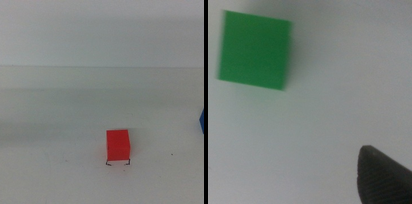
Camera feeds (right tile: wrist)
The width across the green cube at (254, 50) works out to 5 cm.
